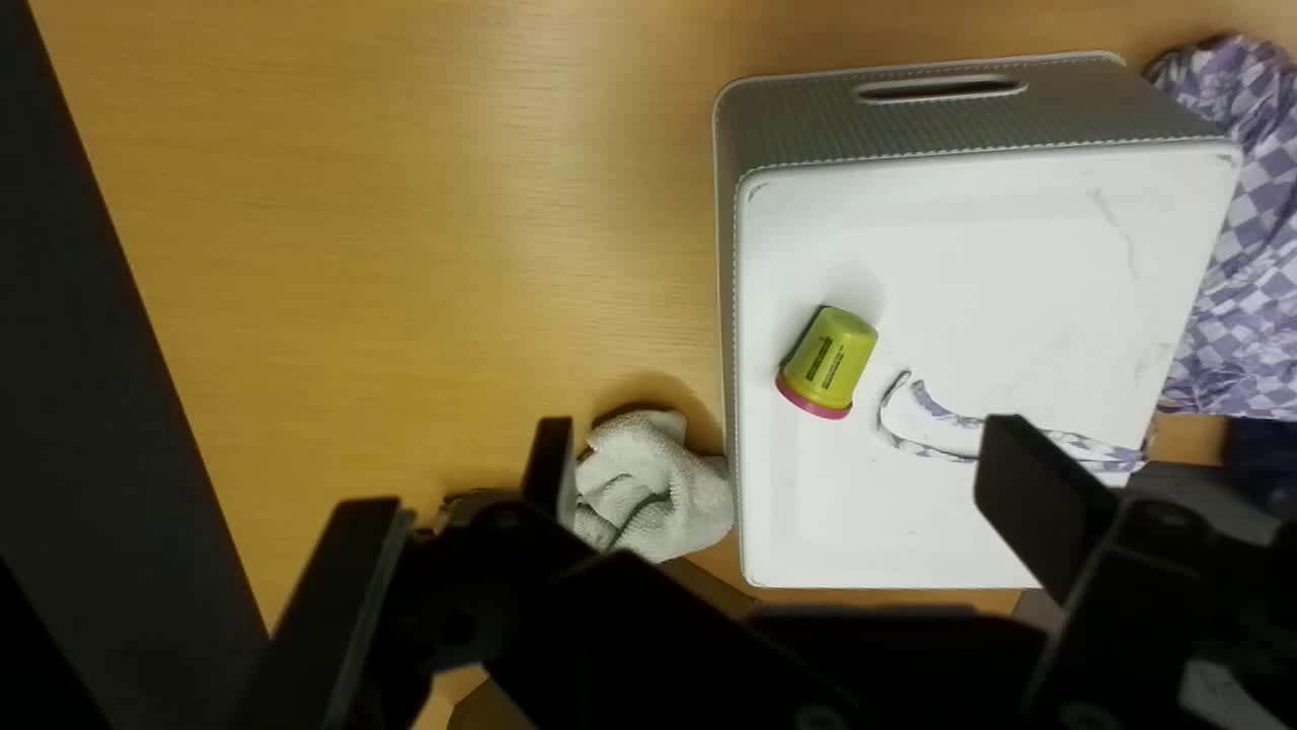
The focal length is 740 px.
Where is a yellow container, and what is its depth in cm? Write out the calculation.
Position in the image: (829, 360)
Edge pixels: (806, 409), (844, 311)
Apparent span = √((844 − 806)² + (409 − 311)²) = 105 px
Actual span ≈ 6.6 cm
Depth = focal length × actual span ÷ apparent span = 740 × 6.6 ÷ 105 = 46.5 cm
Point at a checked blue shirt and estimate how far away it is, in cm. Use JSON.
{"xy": [1251, 274], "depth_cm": 47.8}
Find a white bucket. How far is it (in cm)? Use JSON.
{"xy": [973, 253], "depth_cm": 43.8}
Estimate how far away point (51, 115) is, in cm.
59.8
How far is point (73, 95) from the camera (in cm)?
58.8
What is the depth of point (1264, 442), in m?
0.643
